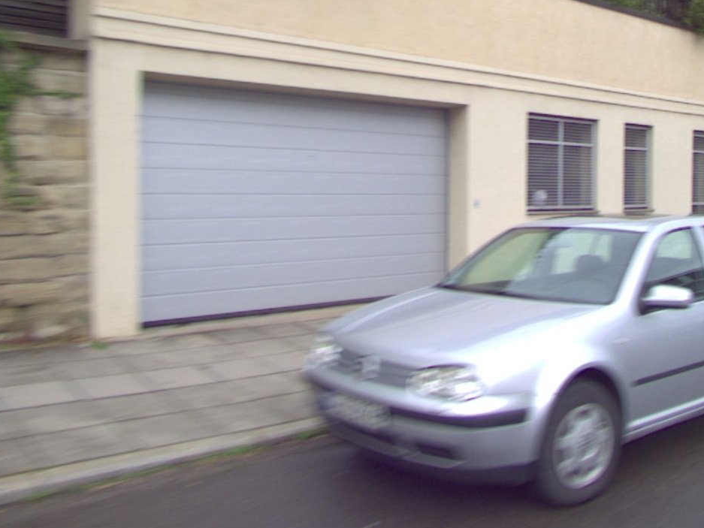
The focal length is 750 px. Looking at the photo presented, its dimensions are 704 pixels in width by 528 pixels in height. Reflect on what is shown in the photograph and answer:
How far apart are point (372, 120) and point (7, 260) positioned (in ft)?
14.6

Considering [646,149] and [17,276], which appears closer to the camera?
[17,276]

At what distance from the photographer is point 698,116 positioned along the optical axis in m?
12.9

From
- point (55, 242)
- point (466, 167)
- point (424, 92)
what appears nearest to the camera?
point (55, 242)

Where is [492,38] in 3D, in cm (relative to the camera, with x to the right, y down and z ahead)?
(189, -291, 971)

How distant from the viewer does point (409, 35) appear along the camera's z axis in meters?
8.87

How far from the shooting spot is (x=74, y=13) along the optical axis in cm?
730

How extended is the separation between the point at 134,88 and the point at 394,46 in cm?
319

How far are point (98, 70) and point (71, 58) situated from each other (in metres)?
0.27

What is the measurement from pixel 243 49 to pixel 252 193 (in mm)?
1530

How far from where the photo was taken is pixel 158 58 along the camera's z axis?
7146mm

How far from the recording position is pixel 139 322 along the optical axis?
7.31 m

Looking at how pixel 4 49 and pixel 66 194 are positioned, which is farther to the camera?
pixel 66 194

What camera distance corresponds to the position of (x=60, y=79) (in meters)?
6.84

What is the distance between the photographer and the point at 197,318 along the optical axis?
26.5ft

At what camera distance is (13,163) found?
6.55 metres

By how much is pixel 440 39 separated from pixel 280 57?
2375 mm

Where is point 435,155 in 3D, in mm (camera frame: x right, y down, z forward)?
(1125, -1391, 9863)

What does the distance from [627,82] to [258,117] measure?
652 centimetres

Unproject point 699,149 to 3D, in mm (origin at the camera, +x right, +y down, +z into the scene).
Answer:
(6799, -2142, 13977)

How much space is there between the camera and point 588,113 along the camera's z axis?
36.2 feet

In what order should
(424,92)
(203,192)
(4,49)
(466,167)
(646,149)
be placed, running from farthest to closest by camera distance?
(646,149)
(466,167)
(424,92)
(203,192)
(4,49)

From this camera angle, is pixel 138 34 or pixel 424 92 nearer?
pixel 138 34
